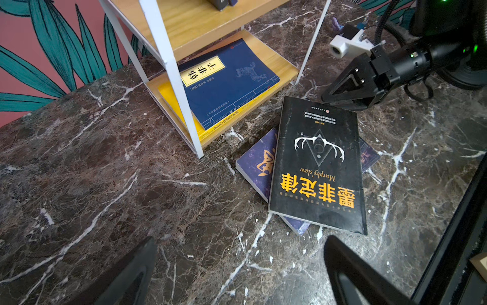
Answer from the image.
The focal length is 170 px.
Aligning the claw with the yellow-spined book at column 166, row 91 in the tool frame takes 144 millimeters to the left and 28 millimeters up.
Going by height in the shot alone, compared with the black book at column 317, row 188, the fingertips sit lower.
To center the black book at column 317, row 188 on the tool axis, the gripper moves 125 millimeters to the right and 90 millimeters down.
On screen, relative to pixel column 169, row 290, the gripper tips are higher.
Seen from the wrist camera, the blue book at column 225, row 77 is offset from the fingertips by 27 millimeters to the left.
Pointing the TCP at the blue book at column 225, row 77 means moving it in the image up.
